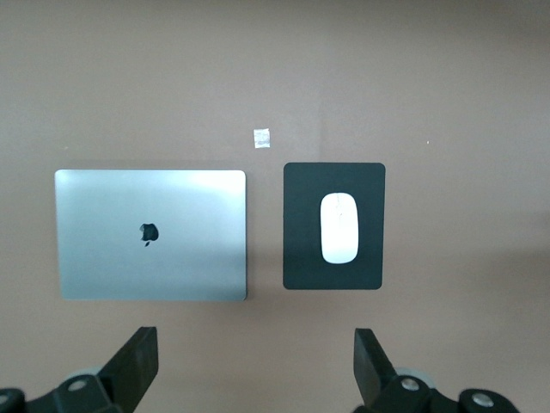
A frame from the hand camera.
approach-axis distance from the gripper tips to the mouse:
37.5 cm
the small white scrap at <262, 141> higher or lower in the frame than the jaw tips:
higher
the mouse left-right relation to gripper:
right
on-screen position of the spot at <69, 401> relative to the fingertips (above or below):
below
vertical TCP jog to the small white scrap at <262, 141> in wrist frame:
up by 13.8 cm
